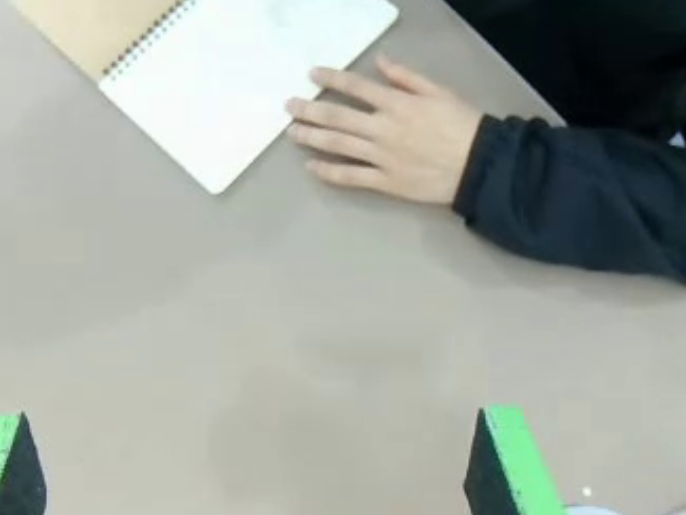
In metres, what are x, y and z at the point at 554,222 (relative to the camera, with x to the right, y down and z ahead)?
(0.141, -0.023, 0.499)

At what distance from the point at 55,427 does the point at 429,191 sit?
0.323 m

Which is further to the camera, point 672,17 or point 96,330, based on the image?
point 96,330

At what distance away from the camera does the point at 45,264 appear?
56.0cm

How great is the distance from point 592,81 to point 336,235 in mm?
266

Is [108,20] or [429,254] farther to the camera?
[108,20]

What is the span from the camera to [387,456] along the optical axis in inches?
20.56

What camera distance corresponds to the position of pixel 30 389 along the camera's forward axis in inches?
21.18

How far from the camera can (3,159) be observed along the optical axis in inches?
22.87

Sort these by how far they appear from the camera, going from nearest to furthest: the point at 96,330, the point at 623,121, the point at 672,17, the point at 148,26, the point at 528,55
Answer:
1. the point at 672,17
2. the point at 96,330
3. the point at 148,26
4. the point at 528,55
5. the point at 623,121

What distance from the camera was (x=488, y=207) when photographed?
0.509m

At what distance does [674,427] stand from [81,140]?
0.506m

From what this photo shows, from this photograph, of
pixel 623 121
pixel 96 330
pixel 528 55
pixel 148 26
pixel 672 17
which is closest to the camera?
pixel 672 17

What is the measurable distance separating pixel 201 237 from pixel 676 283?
35.9 centimetres

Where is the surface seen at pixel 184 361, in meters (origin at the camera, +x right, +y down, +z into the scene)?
(-0.113, 0.075, 0.541)

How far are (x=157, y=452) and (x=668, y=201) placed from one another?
0.399 m

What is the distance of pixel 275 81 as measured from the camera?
58.6 centimetres

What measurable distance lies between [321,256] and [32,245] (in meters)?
0.226

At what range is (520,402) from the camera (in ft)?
1.731

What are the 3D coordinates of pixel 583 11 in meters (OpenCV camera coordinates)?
(0.186, -0.188, 0.550)

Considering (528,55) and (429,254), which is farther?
(528,55)

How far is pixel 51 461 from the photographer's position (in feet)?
1.724

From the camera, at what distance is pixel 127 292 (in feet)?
1.815
